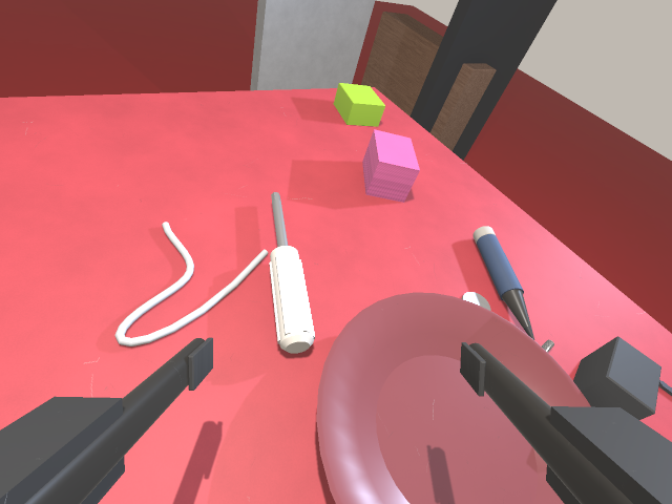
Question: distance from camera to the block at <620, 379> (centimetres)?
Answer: Roughly 23.3 centimetres.

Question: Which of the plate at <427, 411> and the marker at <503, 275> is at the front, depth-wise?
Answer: The plate.

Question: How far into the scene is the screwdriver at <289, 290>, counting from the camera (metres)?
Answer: Roughly 0.236 metres.

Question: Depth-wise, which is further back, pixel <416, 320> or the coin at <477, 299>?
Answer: The coin at <477, 299>.

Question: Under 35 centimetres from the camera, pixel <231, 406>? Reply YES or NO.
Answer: YES.

